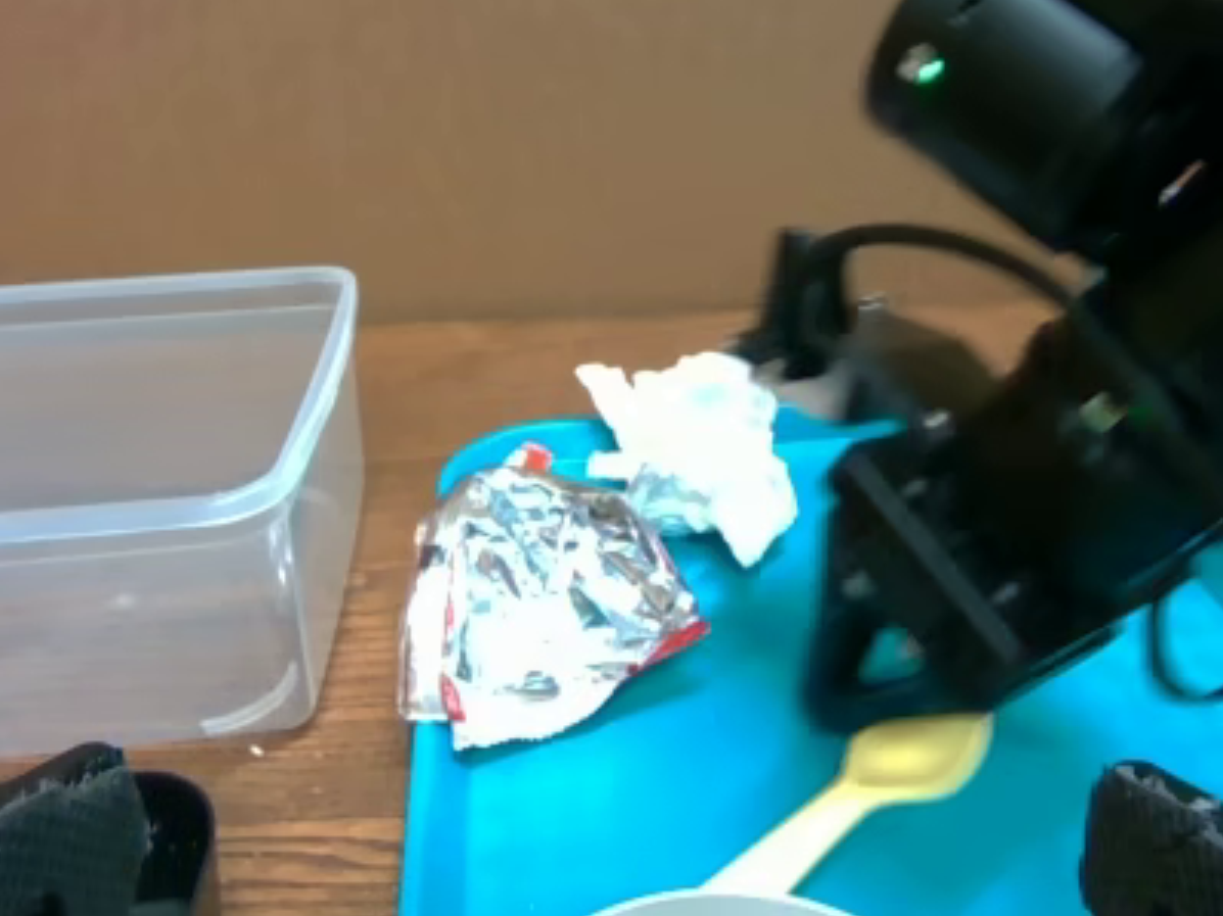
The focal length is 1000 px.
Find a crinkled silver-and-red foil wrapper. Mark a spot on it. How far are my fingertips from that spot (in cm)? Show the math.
Where the fingertips would meet: at (608, 799), depth ≈ 9.5 cm
Crinkled silver-and-red foil wrapper: at (547, 611), depth ≈ 31.5 cm
Forward = object depth - fingertip depth = 31.5 - 9.5 = 22.0 cm
Right of the fingertips ≈ -2.2 cm
Down from the fingertips ≈ 1.8 cm
Straight-line distance = √(forward² + right² + down²) = √(22.0² + (-2.2)² + 1.8²) = 22.2 cm
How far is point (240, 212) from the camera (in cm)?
58.9
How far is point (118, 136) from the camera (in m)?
0.566
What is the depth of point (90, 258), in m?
0.604
